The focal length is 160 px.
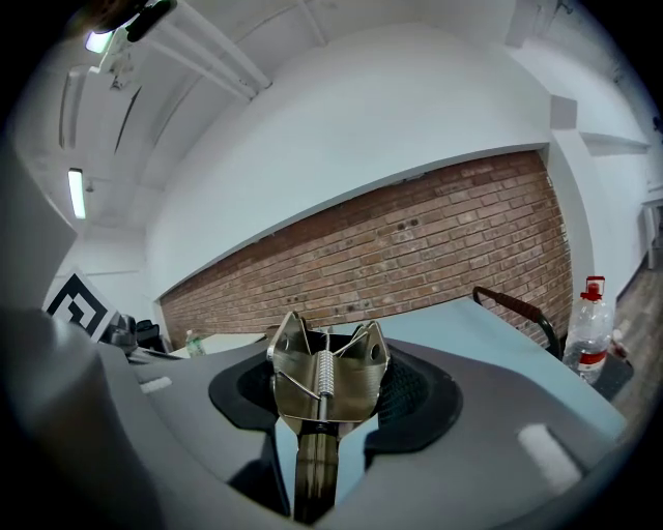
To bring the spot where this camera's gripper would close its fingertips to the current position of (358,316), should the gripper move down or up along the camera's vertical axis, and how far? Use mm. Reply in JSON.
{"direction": "down", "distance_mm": 245}

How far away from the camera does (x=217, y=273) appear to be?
4.140 feet

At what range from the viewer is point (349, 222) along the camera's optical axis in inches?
32.56

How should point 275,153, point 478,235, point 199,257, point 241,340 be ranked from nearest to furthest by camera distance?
point 478,235 < point 275,153 < point 241,340 < point 199,257

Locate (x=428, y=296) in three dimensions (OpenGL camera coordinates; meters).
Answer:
(0.478, -0.172, -0.705)

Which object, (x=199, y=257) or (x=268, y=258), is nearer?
(x=268, y=258)

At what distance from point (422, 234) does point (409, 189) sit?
23.9 cm

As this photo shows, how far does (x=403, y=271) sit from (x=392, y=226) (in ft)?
0.781

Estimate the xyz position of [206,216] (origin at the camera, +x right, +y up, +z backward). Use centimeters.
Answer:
(-107.4, 38.8, -108.2)

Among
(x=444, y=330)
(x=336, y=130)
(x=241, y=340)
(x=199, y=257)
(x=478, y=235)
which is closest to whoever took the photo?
(x=444, y=330)

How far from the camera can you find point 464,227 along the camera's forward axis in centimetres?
62.8

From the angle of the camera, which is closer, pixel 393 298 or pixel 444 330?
pixel 444 330

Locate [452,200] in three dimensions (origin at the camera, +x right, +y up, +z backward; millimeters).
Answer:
(597, 313, -641)

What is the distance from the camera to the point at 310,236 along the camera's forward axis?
0.912 metres

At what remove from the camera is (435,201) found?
2.202 feet

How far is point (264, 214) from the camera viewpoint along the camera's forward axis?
856mm

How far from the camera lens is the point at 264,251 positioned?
40.81 inches

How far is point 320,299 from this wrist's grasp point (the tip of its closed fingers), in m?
0.819

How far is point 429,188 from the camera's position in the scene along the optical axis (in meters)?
0.677

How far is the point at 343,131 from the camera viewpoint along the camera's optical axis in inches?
26.32

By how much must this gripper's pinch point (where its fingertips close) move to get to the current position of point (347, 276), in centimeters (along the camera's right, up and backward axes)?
(8.5, -2.6, -73.8)

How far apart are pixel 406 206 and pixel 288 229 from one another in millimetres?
702

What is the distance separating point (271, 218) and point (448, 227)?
3.069 ft

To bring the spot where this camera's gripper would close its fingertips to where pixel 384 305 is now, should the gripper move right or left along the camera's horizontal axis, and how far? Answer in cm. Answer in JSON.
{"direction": "right", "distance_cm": 27.8}

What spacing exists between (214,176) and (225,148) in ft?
0.853

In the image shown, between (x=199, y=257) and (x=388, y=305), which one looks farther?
(x=199, y=257)

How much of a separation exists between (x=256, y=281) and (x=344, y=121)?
1164mm
